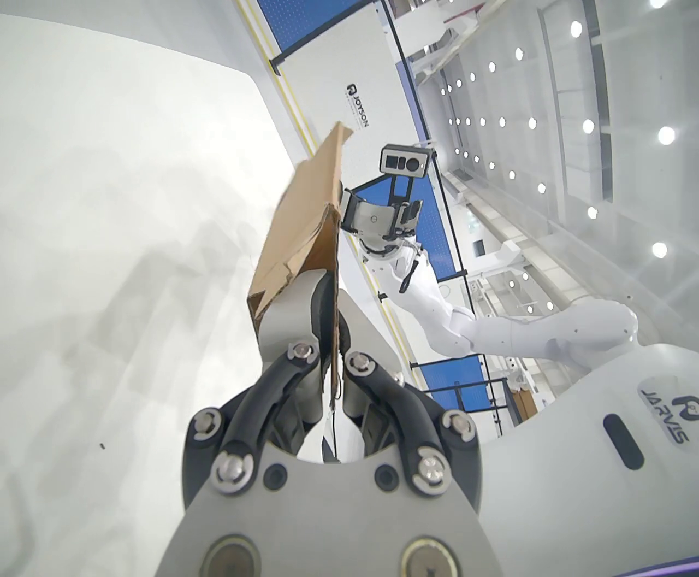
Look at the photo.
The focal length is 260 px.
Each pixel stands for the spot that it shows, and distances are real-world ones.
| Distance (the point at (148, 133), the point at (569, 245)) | 611.0 cm |
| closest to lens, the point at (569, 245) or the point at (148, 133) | the point at (148, 133) |
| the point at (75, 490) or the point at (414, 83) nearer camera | the point at (75, 490) |
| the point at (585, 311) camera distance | 44.6 cm |
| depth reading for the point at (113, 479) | 16.4 cm |
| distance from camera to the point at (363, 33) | 225.0 cm |
